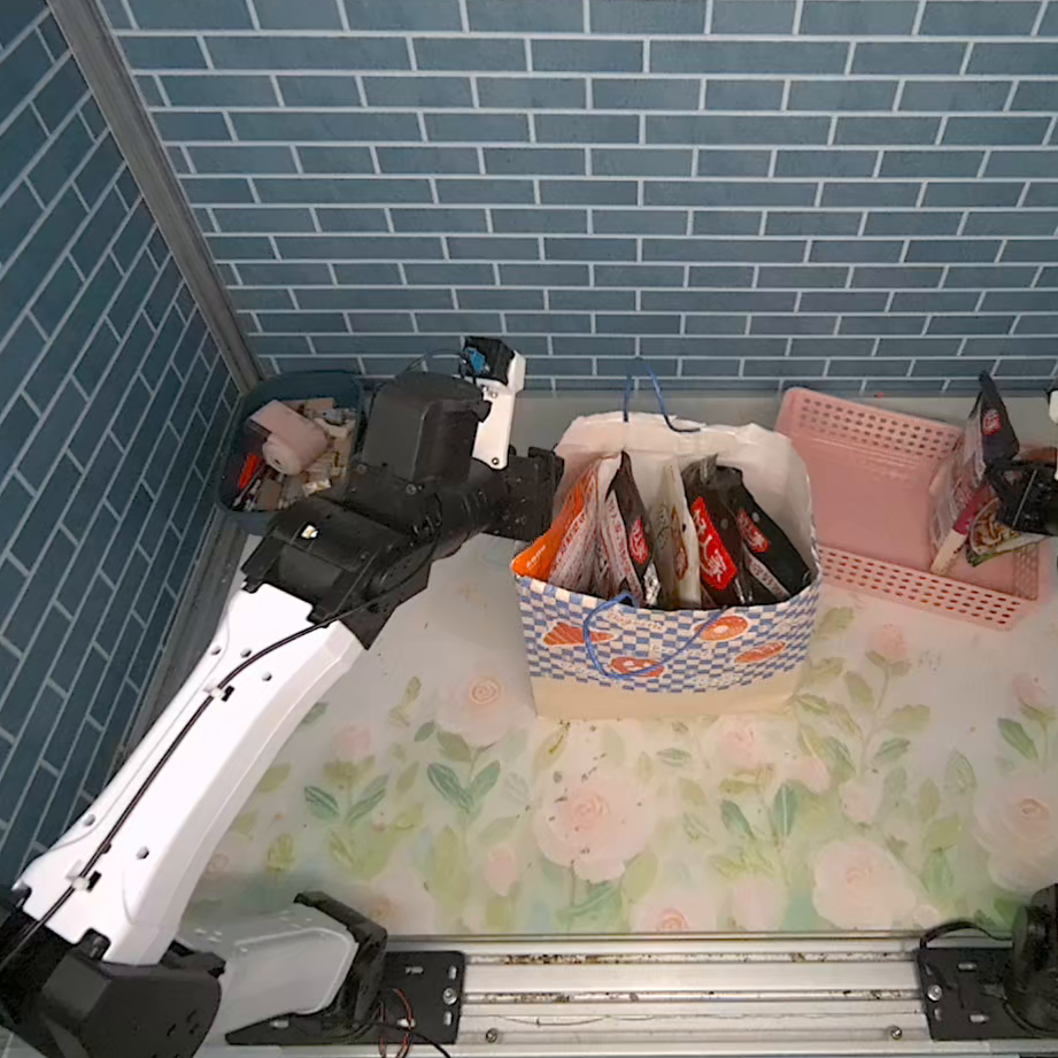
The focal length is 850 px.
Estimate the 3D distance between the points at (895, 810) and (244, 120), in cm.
102.9
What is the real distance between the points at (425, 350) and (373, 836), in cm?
65.5
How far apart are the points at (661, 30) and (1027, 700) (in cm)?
82.7
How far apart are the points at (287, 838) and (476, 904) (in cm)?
20.4
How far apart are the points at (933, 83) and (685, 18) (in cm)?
28.2
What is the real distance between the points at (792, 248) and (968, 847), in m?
0.715
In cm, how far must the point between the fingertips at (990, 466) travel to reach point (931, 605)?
19.6
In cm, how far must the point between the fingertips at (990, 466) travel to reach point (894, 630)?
23.1
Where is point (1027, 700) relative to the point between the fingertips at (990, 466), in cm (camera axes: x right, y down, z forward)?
6.4, 26.0, 5.4
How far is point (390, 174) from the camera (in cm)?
100.1
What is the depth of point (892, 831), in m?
0.852
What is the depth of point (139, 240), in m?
0.987
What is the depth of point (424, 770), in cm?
88.9
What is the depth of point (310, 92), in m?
0.928
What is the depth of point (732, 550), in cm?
77.1
